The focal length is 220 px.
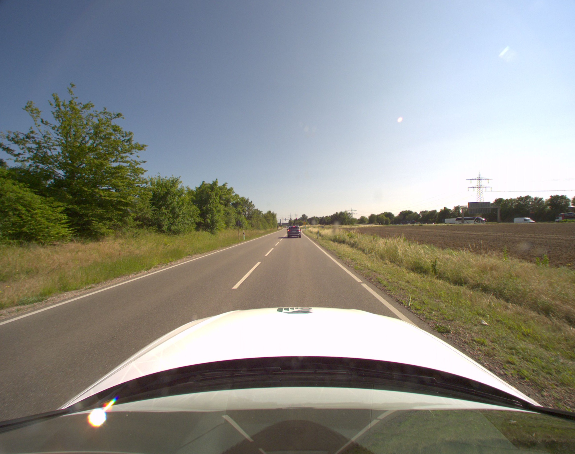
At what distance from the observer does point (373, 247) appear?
40.6 ft

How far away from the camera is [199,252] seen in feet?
44.3

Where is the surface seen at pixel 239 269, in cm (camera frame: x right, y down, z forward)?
(-187, 155, 769)

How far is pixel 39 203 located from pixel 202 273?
7.00 meters

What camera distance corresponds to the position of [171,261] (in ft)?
33.1

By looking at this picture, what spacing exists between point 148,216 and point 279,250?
986 centimetres

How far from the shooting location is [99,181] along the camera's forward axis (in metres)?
11.3

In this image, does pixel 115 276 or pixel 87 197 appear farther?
pixel 87 197

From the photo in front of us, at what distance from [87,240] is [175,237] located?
6.33 meters

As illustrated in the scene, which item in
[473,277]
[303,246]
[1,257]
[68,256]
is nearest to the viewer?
[473,277]

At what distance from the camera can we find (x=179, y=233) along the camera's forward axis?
1757 cm

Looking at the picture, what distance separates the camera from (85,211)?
979 cm

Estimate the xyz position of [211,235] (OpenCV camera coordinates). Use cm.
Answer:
(-876, 103, 2355)

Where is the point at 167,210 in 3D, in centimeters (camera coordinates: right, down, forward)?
(-929, -114, 1613)

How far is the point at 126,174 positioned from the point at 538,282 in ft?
47.9

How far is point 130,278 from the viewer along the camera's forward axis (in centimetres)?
659

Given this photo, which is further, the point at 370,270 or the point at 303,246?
the point at 303,246

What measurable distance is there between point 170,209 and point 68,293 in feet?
44.4

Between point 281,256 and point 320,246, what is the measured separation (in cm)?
596

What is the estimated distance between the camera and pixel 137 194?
12.4 meters

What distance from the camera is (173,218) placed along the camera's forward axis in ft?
61.0

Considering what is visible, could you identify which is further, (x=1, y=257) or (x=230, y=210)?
(x=230, y=210)

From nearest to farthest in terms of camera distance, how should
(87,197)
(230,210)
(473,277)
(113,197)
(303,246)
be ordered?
(473,277) → (87,197) → (113,197) → (303,246) → (230,210)
